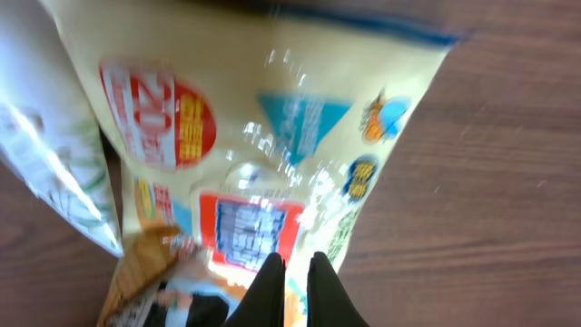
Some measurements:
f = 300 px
[INFO] left or right the snack bag at [51, 150]: left
[INFO] end effector to the snack bag at [51, 150] axial: 19 mm
